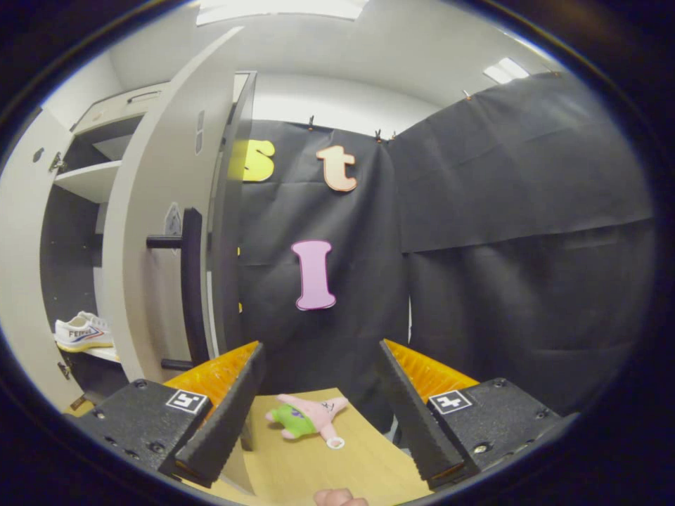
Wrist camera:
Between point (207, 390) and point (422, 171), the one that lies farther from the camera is point (422, 171).
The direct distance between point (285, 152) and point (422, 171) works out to 63 cm.
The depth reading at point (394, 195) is 105 cm.
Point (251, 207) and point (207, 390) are 86 cm apart.
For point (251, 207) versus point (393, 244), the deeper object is point (393, 244).
